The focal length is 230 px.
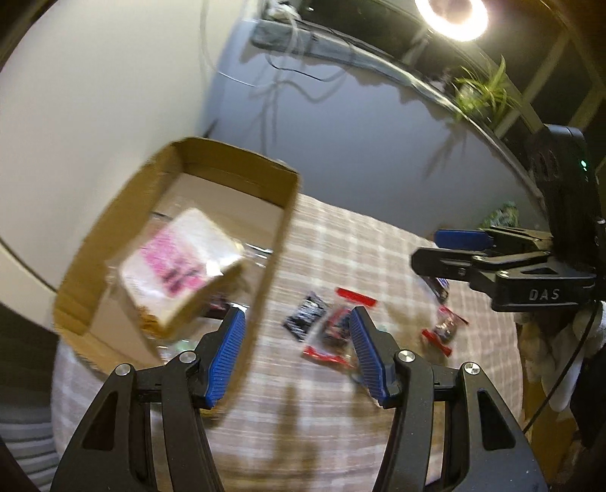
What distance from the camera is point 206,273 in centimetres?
17.8

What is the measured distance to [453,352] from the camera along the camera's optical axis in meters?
0.28

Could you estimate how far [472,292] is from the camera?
1.166 feet

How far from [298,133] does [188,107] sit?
0.35 meters

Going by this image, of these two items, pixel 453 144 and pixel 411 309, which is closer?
pixel 411 309

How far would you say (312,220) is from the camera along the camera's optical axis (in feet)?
1.02

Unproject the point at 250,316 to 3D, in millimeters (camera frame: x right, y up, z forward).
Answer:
(-47, -62, 219)

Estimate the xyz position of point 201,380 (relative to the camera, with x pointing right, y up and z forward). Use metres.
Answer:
(-0.033, -0.043, 0.066)

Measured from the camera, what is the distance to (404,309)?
28.6 cm

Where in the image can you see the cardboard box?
(280, 231)

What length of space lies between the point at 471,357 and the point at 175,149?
53.4cm

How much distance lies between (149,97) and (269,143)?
1.553 feet

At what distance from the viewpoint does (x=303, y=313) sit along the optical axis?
0.23 m

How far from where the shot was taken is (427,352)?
0.26 meters

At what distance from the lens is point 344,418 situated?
191 mm

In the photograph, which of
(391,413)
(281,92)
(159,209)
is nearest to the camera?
(391,413)

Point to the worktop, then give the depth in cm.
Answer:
(360, 246), 31.5 cm

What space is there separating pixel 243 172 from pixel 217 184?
42mm

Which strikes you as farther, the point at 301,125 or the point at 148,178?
the point at 301,125
